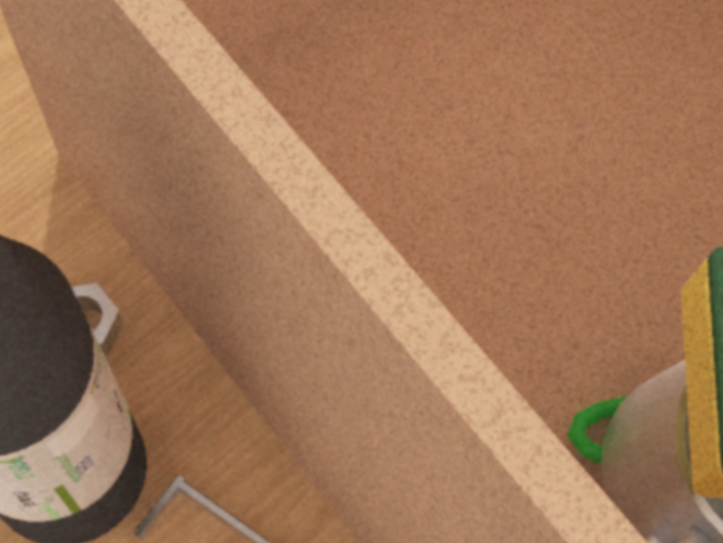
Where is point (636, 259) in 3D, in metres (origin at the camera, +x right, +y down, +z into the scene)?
(0.114, -0.005, 0.517)

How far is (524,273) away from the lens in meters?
0.51

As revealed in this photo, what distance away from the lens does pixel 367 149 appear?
536mm

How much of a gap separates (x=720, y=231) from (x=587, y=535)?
30.2 cm

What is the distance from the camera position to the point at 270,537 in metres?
0.47

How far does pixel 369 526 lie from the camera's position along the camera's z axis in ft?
1.40

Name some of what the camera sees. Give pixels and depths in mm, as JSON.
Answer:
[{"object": "hex key", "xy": [235, 526], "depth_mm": 465}]

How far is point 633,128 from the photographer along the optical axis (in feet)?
1.78

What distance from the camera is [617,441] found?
17.68 inches

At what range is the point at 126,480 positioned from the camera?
0.45 meters

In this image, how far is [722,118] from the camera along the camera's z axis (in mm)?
546

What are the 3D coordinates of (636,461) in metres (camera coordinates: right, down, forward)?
(0.094, 0.065, 0.425)
